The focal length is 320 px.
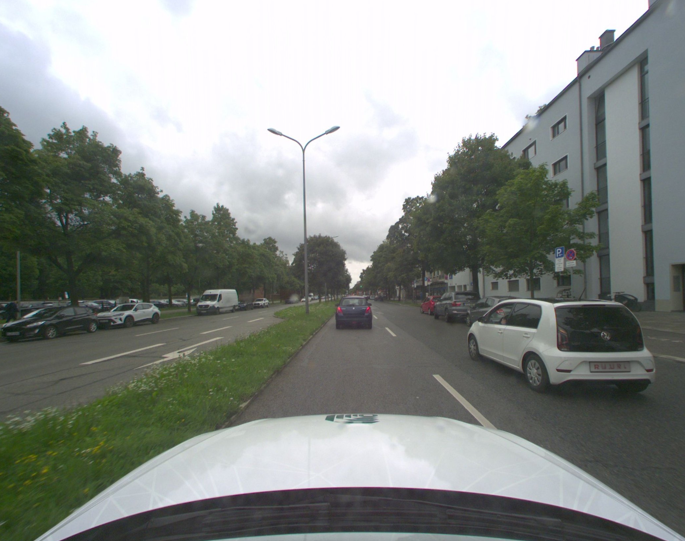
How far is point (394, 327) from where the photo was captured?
1481 centimetres

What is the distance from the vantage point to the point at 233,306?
36684 millimetres

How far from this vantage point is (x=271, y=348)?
7499 mm

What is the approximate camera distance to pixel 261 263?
173ft

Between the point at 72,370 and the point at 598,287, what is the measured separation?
26.6m

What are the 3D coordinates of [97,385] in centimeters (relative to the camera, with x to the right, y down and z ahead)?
(-425, 197, 551)

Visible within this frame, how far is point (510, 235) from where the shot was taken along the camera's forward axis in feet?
51.8

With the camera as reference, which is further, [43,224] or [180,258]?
[180,258]

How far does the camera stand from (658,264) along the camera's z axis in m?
16.6

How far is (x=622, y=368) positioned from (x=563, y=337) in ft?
2.34

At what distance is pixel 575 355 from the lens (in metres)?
4.23

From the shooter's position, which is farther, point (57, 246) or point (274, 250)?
point (274, 250)

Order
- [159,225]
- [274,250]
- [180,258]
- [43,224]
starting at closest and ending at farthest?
[43,224] < [159,225] < [180,258] < [274,250]

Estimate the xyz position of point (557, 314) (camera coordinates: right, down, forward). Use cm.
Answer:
(314, 64, 459)

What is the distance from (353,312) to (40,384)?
32.7ft

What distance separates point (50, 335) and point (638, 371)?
65.3ft

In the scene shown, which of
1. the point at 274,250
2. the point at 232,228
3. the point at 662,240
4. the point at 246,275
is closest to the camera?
the point at 662,240

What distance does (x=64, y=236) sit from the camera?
1772 centimetres

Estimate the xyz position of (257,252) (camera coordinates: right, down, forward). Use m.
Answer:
(-13.97, -2.89, 53.26)

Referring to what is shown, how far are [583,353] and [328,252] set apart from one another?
34270 millimetres

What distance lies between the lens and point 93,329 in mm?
16956

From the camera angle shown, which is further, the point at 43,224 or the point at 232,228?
the point at 232,228

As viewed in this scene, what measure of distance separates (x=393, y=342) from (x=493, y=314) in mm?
4023
